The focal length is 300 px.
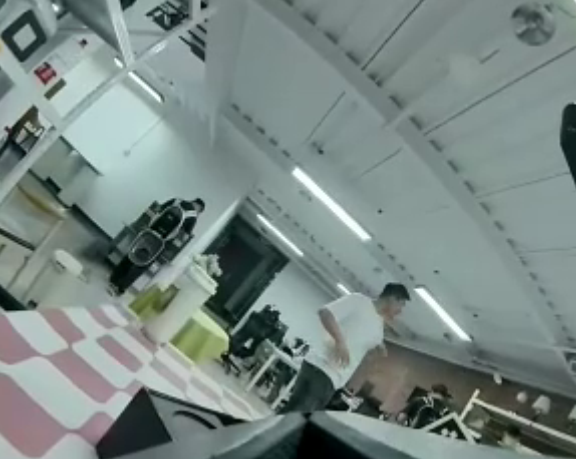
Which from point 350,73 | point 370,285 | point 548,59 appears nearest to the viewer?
point 548,59

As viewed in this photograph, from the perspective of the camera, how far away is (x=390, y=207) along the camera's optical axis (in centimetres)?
359.0

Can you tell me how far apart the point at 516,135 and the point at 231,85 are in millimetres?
3306

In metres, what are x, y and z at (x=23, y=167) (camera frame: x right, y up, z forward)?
(-1.196, 0.312, 1.136)

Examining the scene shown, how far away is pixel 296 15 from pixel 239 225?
133.47 inches

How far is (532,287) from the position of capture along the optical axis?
2.574 meters

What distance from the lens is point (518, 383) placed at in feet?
10.660

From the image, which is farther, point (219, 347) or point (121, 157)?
point (121, 157)

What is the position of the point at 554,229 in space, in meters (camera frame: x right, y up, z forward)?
(2.218, 0.059, 2.032)

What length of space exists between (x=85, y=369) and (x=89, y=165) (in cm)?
515.1

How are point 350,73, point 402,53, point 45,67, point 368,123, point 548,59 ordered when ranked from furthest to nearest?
point 368,123
point 350,73
point 402,53
point 548,59
point 45,67

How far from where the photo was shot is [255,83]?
3499 millimetres

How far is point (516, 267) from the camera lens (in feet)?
8.312

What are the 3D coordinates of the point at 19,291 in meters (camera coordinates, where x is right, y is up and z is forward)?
(-1.858, -0.376, 1.676)

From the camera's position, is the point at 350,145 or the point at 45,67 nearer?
the point at 45,67

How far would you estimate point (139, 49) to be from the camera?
4465mm

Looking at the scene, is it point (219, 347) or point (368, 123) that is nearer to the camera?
point (219, 347)

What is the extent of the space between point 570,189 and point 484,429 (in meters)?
3.377

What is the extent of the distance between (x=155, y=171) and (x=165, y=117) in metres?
0.929

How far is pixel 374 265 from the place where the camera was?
189.44 inches

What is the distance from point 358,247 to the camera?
15.292ft

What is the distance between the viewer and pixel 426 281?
4.333 m

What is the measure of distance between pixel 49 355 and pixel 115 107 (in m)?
5.412
